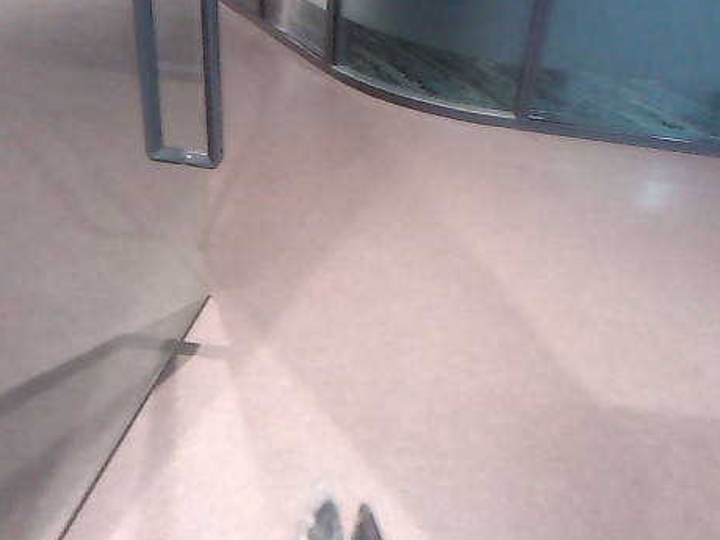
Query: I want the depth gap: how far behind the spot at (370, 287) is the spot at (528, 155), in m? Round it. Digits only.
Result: 0.8
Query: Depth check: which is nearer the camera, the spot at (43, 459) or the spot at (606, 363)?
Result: spot at (43, 459)
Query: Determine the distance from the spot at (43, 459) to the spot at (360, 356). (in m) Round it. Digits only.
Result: 0.7
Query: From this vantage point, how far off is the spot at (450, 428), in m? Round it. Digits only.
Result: 1.4
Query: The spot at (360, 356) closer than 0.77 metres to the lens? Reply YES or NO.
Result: NO
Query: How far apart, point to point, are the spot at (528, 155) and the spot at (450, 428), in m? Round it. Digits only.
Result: 1.4
